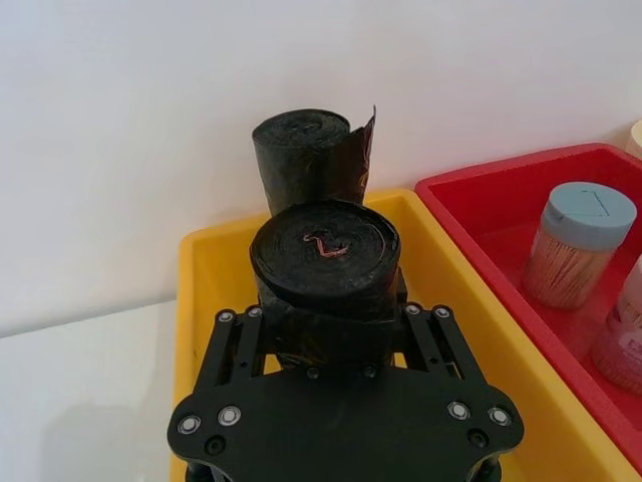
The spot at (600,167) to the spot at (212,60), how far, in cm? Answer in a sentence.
The direct distance between the spot at (600,167) and the spot at (212,60) works out to 32.5 cm.
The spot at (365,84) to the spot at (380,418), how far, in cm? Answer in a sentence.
The direct distance between the spot at (365,84) and the spot at (380,418) works out to 23.9 cm.
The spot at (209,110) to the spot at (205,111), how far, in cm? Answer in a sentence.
The direct distance between the spot at (209,110) and the spot at (205,111) works out to 0.3 cm.
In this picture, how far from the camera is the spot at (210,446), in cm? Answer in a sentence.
The range from the camera to the spot at (210,446) is 9.5 cm.
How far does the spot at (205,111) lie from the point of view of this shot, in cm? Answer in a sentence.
The spot at (205,111) has a depth from the camera of 26.5 cm.
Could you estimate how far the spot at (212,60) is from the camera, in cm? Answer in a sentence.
The spot at (212,60) appears at a camera distance of 24.7 cm.
